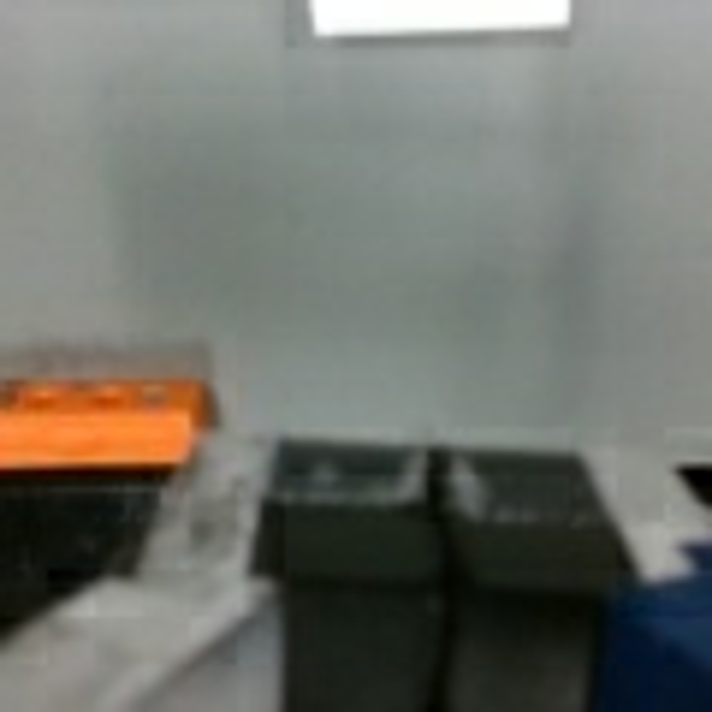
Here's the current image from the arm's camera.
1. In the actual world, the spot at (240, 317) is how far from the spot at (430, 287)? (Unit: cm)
4.4
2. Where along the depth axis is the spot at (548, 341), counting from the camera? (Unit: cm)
20.8
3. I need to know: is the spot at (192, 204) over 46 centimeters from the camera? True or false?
false
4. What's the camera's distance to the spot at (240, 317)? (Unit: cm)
20.7
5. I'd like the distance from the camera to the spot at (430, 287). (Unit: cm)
20.3
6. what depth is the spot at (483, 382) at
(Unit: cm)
21.4
